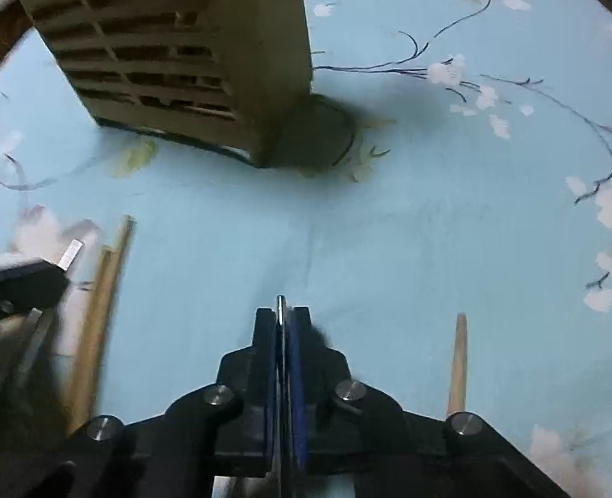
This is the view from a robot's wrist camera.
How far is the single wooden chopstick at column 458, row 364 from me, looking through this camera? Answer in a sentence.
I'd estimate 11.7 cm.
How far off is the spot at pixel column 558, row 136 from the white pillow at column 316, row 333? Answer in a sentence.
This image doesn't seem to have a white pillow in it.
